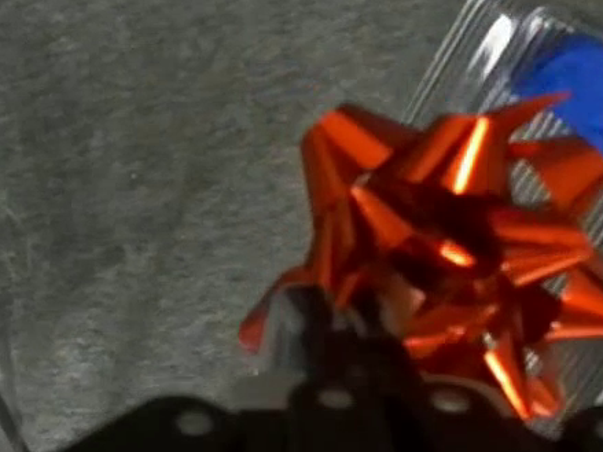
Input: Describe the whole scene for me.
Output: A shiny orange-red gift bow sits near a dark gripper at the bottom of the view. Behind the bow, at the right, is a clear ridged plastic container with something bright blue in it. The surface below is grey and mottled.
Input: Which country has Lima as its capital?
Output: Peru
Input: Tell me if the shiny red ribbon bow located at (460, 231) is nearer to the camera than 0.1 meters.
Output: no
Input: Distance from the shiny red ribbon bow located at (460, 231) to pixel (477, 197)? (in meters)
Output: 0.007
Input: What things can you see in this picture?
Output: A shiny bow, a clear plastic container with something blue in it, a dark gripper and a grey surface.
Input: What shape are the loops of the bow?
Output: Pointed, folded loops, like a starburst
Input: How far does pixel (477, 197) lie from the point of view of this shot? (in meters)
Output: 0.167
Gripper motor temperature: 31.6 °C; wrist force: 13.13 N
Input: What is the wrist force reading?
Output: 13.13 N
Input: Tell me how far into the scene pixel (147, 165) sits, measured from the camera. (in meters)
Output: 0.296
